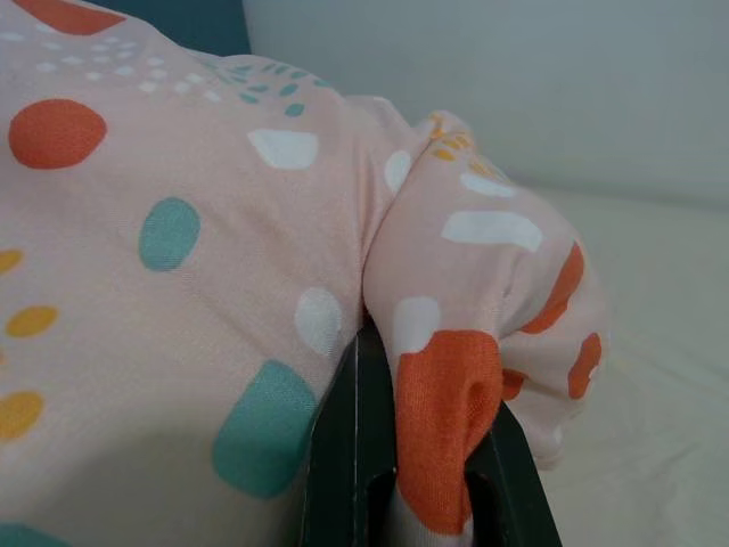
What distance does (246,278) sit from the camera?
91 millimetres

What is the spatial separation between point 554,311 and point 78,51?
137 mm

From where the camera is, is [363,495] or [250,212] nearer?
[363,495]

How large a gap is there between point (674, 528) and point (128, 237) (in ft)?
1.417

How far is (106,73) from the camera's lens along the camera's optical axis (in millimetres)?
109

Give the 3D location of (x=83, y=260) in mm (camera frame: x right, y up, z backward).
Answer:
(-50, 1, -82)

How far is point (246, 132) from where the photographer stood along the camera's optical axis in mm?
111

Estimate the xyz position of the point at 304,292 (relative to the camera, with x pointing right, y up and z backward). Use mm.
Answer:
(-12, -5, -96)

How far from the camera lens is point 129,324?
3.12 inches

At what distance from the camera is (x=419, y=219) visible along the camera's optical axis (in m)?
0.106

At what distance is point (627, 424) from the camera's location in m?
0.413

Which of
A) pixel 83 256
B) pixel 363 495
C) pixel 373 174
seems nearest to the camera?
pixel 363 495

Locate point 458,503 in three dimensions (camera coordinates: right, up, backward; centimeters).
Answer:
(1.3, -3.1, -6.1)

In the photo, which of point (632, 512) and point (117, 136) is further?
point (632, 512)

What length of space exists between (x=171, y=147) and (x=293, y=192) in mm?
27

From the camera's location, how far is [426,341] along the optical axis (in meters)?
0.074

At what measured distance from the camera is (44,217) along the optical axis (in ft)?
0.277

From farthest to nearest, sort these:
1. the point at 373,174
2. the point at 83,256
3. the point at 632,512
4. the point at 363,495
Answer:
the point at 632,512 > the point at 373,174 > the point at 83,256 > the point at 363,495

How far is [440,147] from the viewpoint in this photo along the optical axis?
131 mm

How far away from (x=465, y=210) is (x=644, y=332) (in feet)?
1.626

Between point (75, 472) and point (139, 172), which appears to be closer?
point (75, 472)

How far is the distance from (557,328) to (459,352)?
55 mm

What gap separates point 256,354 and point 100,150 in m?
0.050
